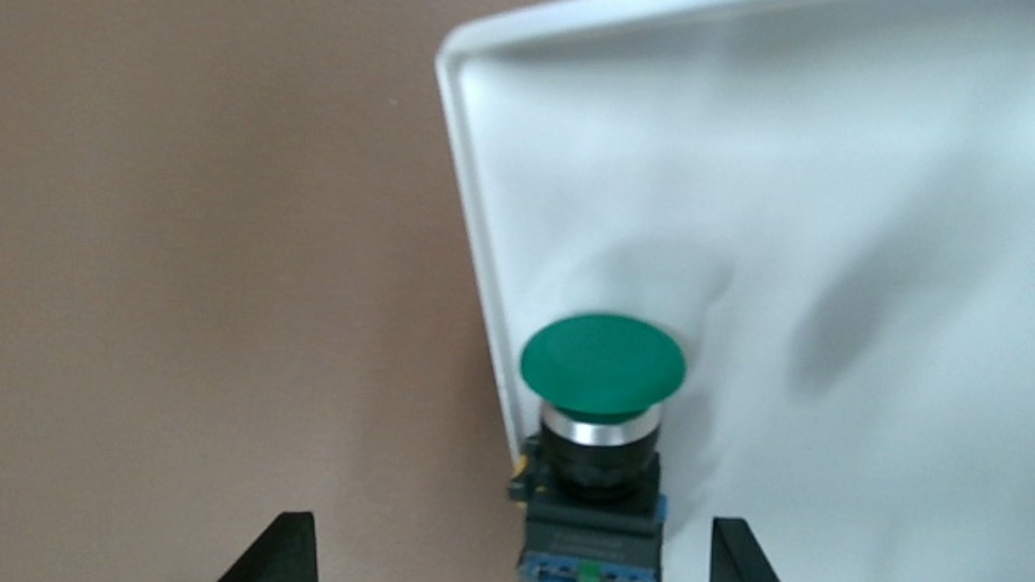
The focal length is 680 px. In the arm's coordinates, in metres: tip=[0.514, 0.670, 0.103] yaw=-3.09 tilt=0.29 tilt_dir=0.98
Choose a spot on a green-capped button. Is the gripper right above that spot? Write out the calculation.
Green-capped button: at (604, 367)
Going straight down, the gripper lands at: (556, 422)
Gap right in the image ≈ 0.014 m
Gap up in the image ≈ 0.015 m
Image right, in the arm's axes = (cos(yaw), sin(yaw)) = (cos(-3.09), sin(-3.09)) = (-0.999, -0.052)
Image up, in the arm's axes = (-sin(yaw), cos(yaw)) = (0.052, -0.999)
Move = gap right × image right + gap up × image up = 0.014 × (-0.999, -0.052) + 0.015 × (0.052, -0.999) = (-0.013, -0.016) m
New position = tip + move = (0.514, 0.670) + (-0.013, -0.016) = (0.501, 0.654) m
Length of the move = √((-0.013)² + (-0.016)²) = 0.021 m
Lined up (within 0.02 m)? 0.021 ≥ 0.02, so no
